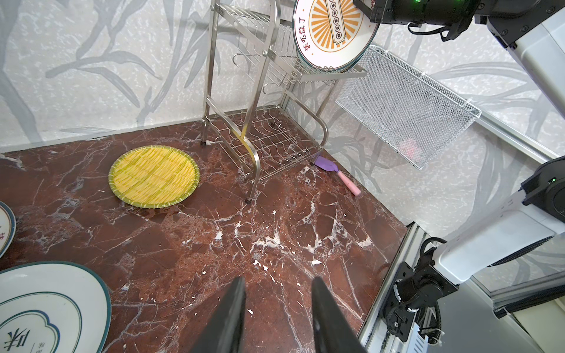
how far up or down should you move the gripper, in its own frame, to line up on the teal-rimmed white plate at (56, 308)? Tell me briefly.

The gripper should go 20.2 centimetres down.

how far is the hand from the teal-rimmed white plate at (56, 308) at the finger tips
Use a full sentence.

The Euclidean distance from the gripper fingertips to the teal-rimmed white plate at (56, 308) is 40.1 centimetres.

